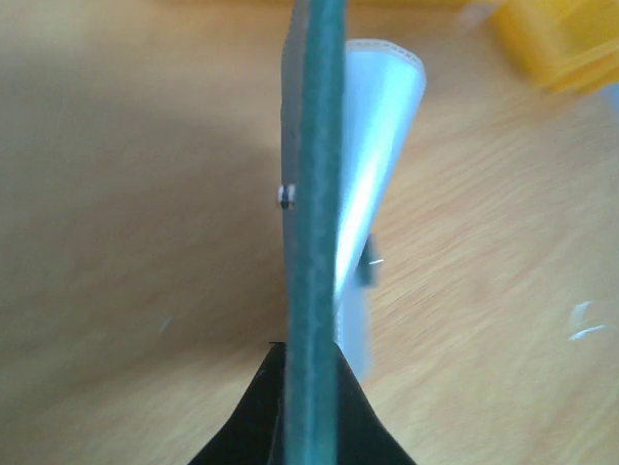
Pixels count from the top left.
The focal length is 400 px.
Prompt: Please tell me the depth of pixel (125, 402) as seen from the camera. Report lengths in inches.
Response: 5.4 inches

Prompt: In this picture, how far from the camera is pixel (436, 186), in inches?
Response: 10.7 inches

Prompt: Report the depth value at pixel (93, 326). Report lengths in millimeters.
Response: 140 millimeters

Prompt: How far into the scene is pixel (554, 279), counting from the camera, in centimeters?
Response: 30.3 centimeters

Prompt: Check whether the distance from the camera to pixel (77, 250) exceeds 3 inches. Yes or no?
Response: yes

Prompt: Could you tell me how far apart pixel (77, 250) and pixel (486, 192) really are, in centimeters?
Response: 27.1 centimeters

